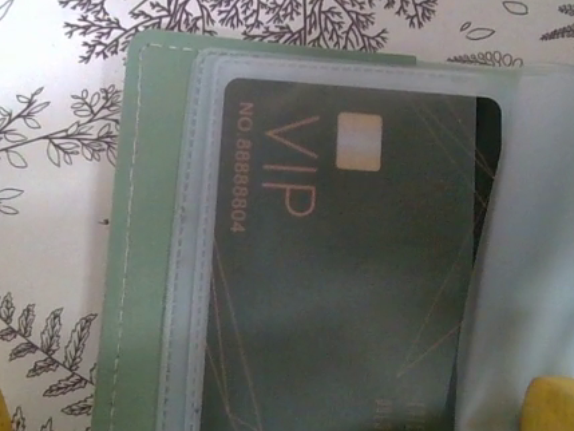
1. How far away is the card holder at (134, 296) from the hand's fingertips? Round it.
about 0.03 meters
